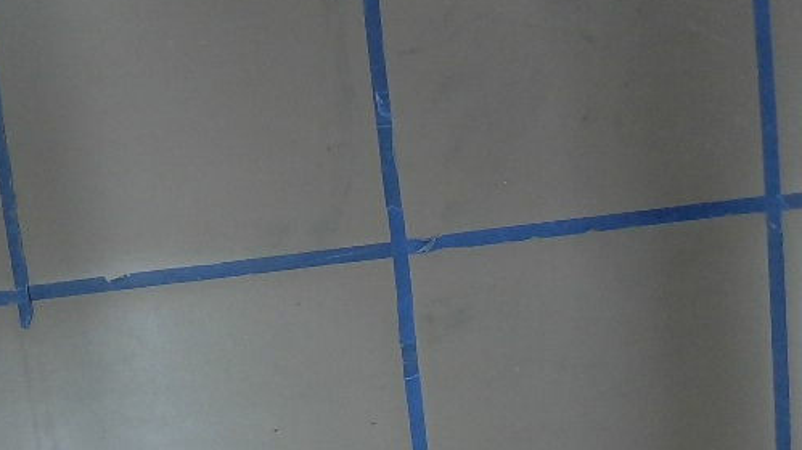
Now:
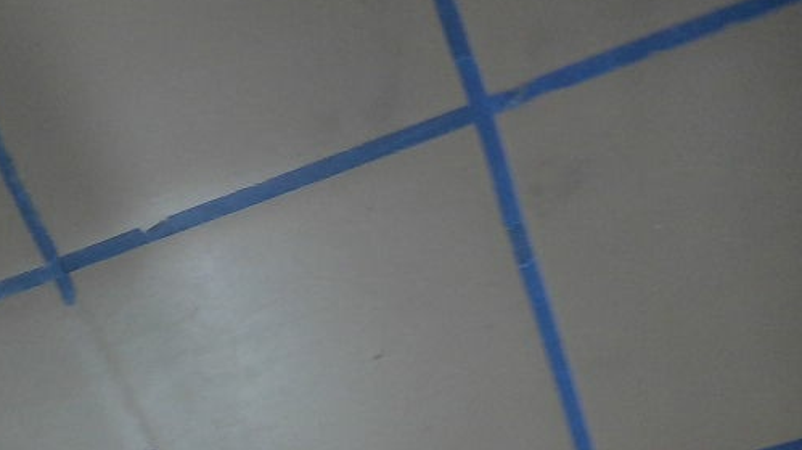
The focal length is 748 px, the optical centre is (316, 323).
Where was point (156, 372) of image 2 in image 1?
[82, 403]
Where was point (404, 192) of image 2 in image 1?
[327, 298]
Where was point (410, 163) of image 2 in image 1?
[337, 276]
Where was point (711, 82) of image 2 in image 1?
[570, 270]
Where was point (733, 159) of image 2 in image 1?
[580, 331]
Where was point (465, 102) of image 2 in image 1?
[388, 239]
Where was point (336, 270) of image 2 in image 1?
[259, 349]
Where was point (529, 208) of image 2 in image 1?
[422, 333]
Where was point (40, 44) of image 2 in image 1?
[68, 114]
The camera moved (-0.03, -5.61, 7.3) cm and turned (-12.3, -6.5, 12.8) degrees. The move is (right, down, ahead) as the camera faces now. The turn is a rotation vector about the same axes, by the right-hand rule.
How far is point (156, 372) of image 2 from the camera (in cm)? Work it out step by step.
In image 1: (82, 403)
Lens distortion: small
Corrected for the turn = (82, 403) rotated by (12.3, 6.5, -12.8) degrees = (178, 282)
Shift in y = 282 - 372 = -90 px
Pixels from centre = 282 - 323 = -41 px
Depth = (focal length · move down - pixels from centre · move ahead) / shift = (748 · (-5.61) - (-41) · 7.3) / (-90) = (-4196.28 - (-299.3)) / (-90) = -3896.98 / (-90) = 43.3 cm
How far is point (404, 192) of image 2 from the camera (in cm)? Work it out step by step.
In image 1: (327, 298)
Lens distortion: small
Corrected for the turn = (327, 298) rotated by (12.3, 6.5, -12.8) degrees = (389, 122)
Shift in y = 122 - 192 = -70 px
Pixels from centre = 122 - 323 = -201 px
Depth = (focal length · move down - pixels from centre · move ahead) / shift = (748 · (-5.61) - (-201) · 7.3) / (-70) = (-4196.28 - (-1467.3)) / (-70) = -2728.98 / (-70) = 39.0 cm
